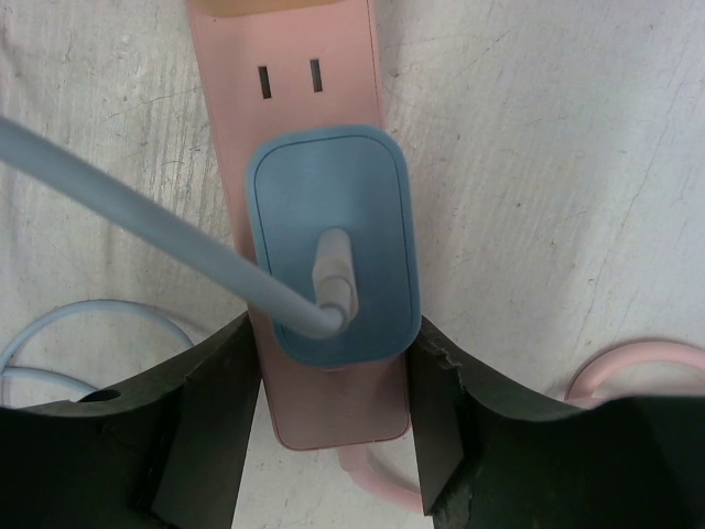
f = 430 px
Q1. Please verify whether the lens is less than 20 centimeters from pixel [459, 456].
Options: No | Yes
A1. Yes

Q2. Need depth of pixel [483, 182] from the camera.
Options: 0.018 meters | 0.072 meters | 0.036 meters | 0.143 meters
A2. 0.143 meters

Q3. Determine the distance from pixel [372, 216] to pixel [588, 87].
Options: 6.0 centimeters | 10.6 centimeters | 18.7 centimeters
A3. 10.6 centimeters

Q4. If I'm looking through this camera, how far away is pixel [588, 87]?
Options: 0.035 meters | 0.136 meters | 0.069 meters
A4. 0.136 meters

